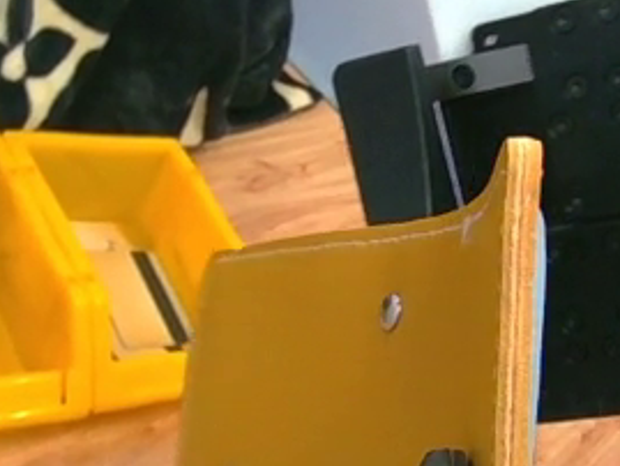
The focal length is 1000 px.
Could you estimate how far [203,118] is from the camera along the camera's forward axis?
0.811m

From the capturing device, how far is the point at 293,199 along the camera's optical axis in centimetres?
87.7

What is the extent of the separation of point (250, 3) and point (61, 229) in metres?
0.293

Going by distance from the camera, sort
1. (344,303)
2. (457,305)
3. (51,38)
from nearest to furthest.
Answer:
(457,305), (344,303), (51,38)

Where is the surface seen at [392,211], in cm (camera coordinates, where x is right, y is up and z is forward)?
(1.9, 0.5, 22.7)

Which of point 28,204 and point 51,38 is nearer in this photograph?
point 28,204

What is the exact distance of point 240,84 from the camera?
87.4cm

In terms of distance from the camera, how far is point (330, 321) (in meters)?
0.180

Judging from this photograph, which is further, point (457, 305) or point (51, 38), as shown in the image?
point (51, 38)

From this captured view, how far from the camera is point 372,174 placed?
0.755 feet

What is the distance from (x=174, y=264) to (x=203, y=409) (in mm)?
530

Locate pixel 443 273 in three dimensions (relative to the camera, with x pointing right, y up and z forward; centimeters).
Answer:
(2.1, -0.6, 15.9)

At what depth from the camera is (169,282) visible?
2.384 feet

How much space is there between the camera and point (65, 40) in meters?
0.692

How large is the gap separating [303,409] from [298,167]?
0.744 metres

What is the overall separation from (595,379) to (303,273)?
0.088 meters

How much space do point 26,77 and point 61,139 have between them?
4.1cm

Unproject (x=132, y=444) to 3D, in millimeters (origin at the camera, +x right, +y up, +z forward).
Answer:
(-104, -128, 620)

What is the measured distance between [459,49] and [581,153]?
0.038 meters

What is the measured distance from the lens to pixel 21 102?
67.3 cm

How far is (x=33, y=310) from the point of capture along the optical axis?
0.611 m

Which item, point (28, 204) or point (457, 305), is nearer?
point (457, 305)

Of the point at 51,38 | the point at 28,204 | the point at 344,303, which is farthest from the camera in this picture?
the point at 51,38
